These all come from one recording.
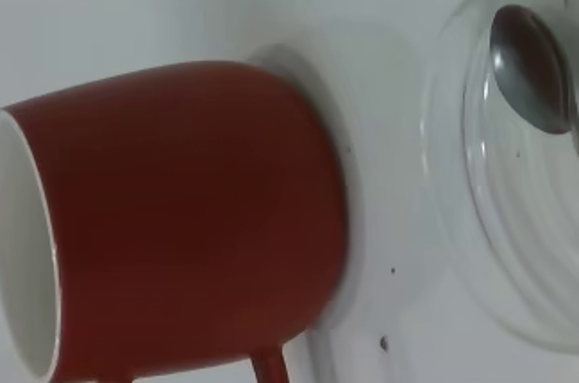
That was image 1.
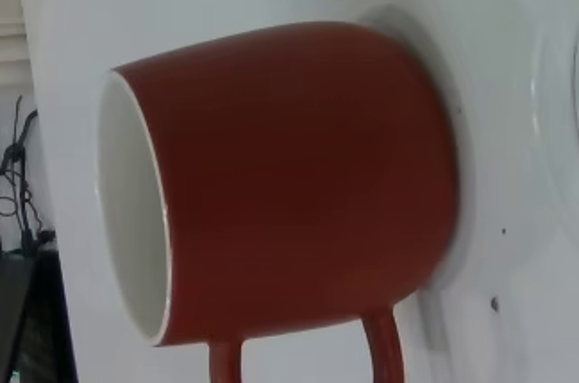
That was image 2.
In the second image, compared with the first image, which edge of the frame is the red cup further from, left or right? left
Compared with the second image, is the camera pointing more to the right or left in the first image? right
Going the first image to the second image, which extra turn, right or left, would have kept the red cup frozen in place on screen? right
